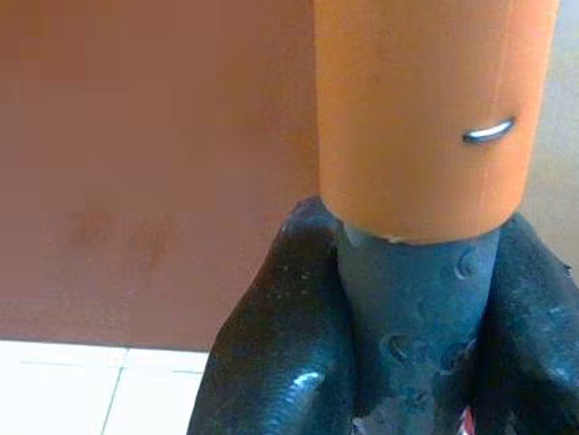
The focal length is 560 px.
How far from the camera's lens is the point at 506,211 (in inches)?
2.31

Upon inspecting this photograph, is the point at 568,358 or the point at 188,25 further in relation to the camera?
the point at 188,25

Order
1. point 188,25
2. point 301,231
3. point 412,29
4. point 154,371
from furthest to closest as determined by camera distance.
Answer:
point 154,371
point 188,25
point 301,231
point 412,29

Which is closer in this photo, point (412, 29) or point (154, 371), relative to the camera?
point (412, 29)

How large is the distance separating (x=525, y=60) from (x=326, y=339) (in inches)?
1.49

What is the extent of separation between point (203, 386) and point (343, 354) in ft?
0.053

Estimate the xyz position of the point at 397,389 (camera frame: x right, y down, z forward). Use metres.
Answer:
(0.014, 0.023, 0.073)

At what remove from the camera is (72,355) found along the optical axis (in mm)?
923

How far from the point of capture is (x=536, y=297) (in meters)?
0.063

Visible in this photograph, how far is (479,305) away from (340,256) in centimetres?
1.8

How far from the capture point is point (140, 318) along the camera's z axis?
0.900 m

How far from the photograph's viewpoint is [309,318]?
0.214 feet

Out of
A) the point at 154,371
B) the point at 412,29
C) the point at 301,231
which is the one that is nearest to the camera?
the point at 412,29

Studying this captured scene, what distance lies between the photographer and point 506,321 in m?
0.065

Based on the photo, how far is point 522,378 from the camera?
0.060m

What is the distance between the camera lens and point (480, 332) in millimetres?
71

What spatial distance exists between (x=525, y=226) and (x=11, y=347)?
98.9 centimetres

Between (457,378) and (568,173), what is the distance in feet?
2.365

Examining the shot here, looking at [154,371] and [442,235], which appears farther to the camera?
[154,371]

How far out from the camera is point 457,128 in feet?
0.179

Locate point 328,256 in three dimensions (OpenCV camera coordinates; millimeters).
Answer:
(5, 5, 72)

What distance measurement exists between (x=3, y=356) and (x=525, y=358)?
99.1 cm

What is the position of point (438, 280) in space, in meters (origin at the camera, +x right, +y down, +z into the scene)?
(0.017, 0.007, 0.061)
